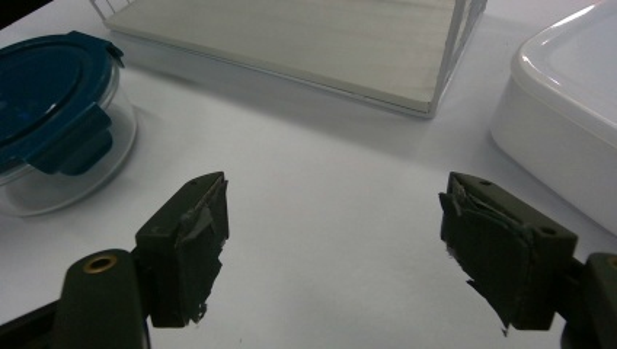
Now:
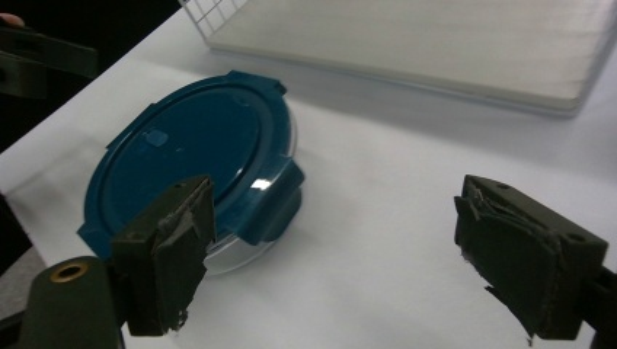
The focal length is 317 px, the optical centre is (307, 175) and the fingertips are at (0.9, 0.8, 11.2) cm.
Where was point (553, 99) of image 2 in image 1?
[415, 102]
